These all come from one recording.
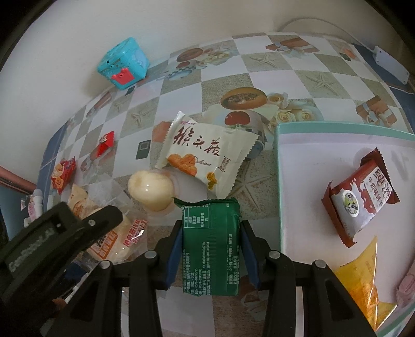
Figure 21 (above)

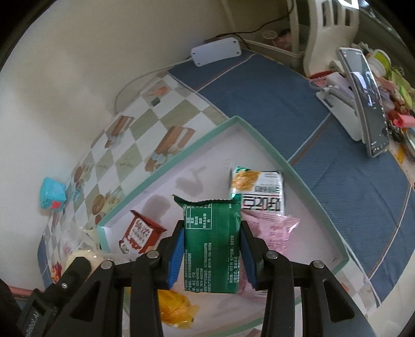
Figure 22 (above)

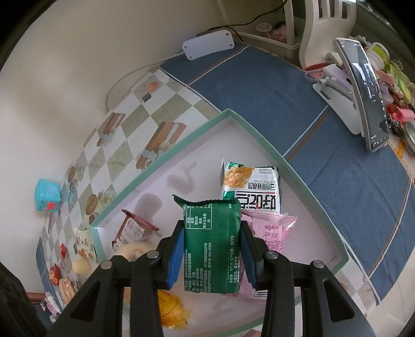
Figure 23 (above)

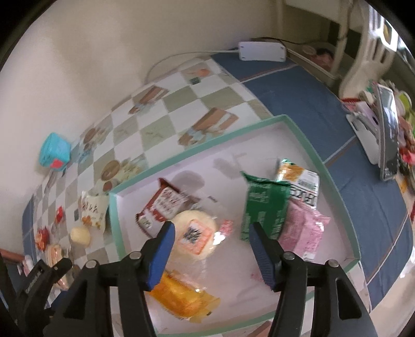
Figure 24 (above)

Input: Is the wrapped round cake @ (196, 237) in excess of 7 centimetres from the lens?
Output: Yes.
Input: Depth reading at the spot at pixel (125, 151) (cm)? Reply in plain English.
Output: The camera sees the spot at pixel (125, 151) at a depth of 27.4 centimetres.
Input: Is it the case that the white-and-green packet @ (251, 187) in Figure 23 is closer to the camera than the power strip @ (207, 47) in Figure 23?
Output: Yes.
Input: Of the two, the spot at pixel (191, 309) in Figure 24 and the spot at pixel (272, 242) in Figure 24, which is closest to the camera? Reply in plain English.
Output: Between the spot at pixel (191, 309) in Figure 24 and the spot at pixel (272, 242) in Figure 24, the one more in the foreground is the spot at pixel (272, 242) in Figure 24.
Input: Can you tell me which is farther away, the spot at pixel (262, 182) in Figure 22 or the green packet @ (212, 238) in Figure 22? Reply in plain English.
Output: Measured from the camera, the farther of the spot at pixel (262, 182) in Figure 22 and the green packet @ (212, 238) in Figure 22 is the spot at pixel (262, 182) in Figure 22.
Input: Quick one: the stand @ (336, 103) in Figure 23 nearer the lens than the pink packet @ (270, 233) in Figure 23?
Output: No.
